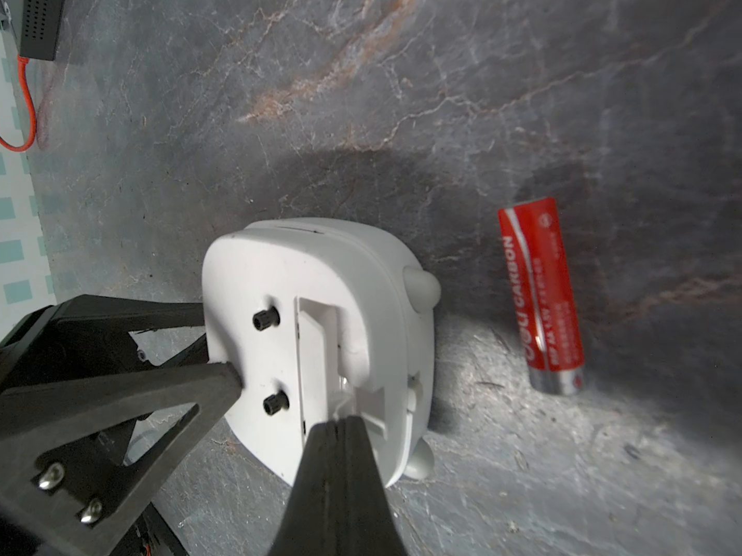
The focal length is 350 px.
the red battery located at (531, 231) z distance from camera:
0.088 metres.
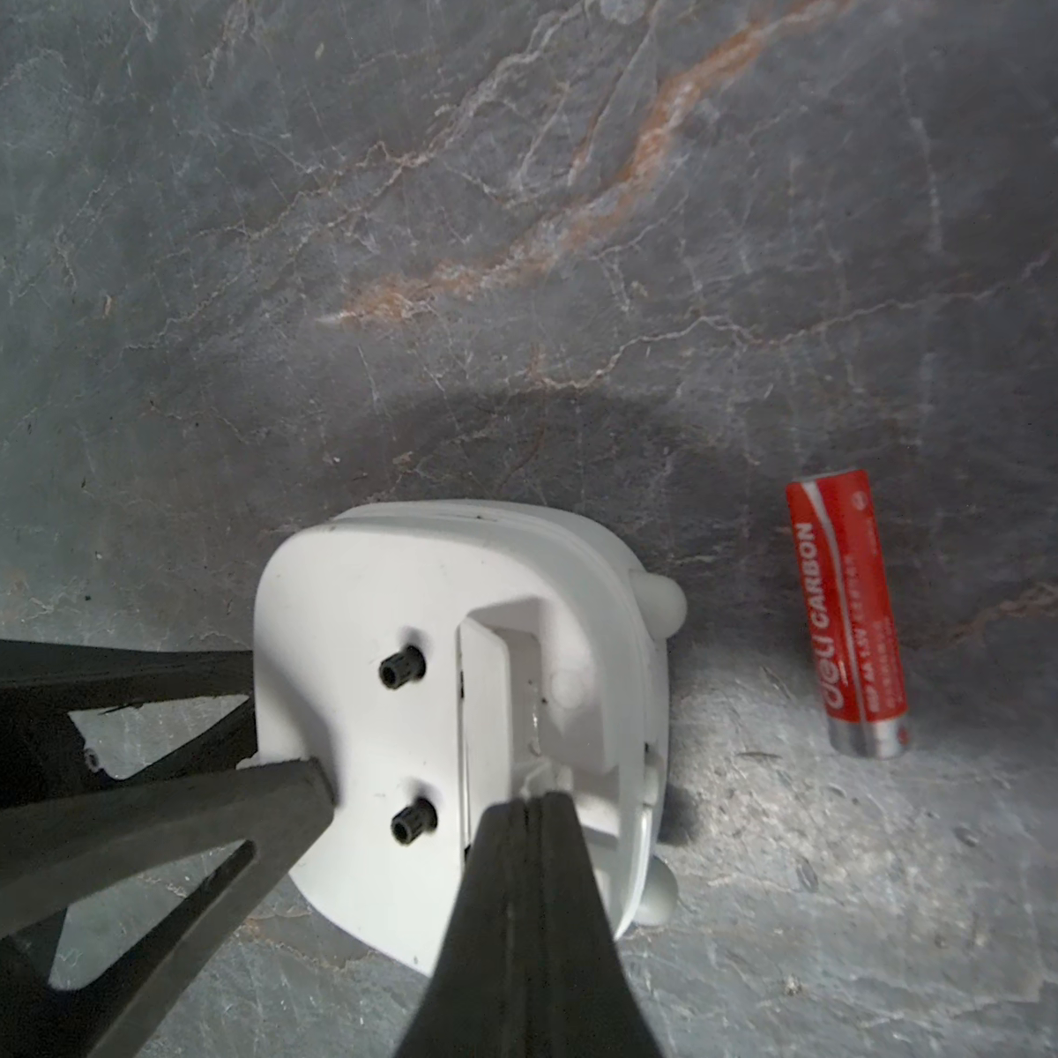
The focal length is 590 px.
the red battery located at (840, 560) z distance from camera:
0.103 metres.
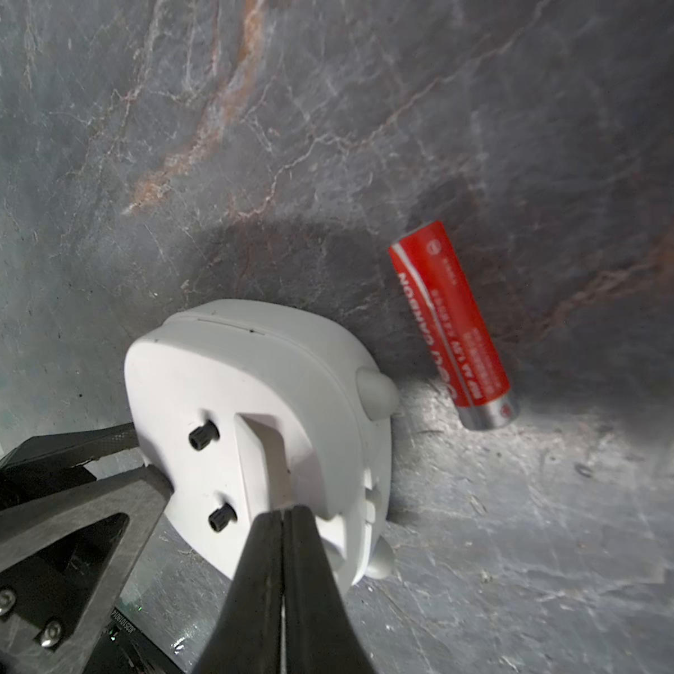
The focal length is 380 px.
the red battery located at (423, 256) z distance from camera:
0.086 metres.
